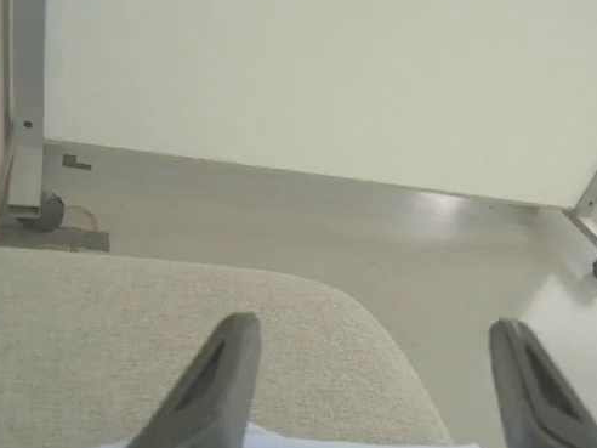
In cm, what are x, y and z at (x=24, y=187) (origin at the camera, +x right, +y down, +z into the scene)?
(-38.8, -5.0, 90.2)

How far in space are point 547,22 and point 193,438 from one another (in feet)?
3.735

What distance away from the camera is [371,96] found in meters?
1.064

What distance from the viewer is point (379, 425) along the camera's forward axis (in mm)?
344

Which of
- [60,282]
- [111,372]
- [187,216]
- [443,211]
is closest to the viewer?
[111,372]

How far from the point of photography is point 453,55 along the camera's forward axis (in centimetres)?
105.1

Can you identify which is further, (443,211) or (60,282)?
(443,211)

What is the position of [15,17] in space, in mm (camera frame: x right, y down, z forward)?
(-377, -275, 863)

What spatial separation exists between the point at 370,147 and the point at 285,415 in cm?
84.7

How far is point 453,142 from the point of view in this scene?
1.154m

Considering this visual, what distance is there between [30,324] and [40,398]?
0.053m

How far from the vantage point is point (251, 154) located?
1.080 meters

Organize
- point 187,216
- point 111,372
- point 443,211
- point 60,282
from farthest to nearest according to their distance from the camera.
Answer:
point 443,211, point 187,216, point 60,282, point 111,372

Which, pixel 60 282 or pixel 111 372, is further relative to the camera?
pixel 60 282

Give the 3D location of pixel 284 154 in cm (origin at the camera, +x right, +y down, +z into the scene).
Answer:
(-2.1, -12.1, 109.5)

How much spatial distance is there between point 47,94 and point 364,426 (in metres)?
0.795

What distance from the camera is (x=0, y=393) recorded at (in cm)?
27.8

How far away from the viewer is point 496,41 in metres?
1.051

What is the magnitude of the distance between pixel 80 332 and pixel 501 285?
1008mm

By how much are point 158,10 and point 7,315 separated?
2.258 feet

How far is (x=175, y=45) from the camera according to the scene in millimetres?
946

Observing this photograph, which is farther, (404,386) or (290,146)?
(290,146)

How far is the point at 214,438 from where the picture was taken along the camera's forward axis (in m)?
0.083
